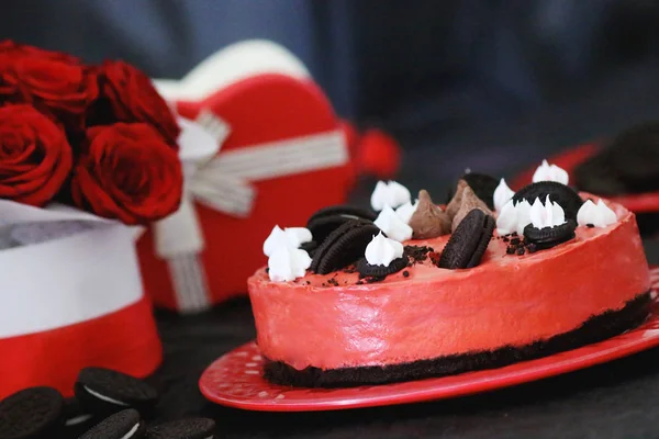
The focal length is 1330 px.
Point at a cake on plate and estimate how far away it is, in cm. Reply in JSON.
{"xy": [446, 283], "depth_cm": 61.9}
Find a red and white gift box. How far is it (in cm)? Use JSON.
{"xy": [244, 172], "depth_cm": 96.6}
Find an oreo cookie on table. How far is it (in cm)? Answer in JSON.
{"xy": [113, 392], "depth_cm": 67.6}
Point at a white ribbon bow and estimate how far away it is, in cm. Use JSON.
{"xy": [231, 197], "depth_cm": 95.6}
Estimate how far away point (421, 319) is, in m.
0.62
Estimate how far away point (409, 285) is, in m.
0.62
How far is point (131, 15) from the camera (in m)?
1.32
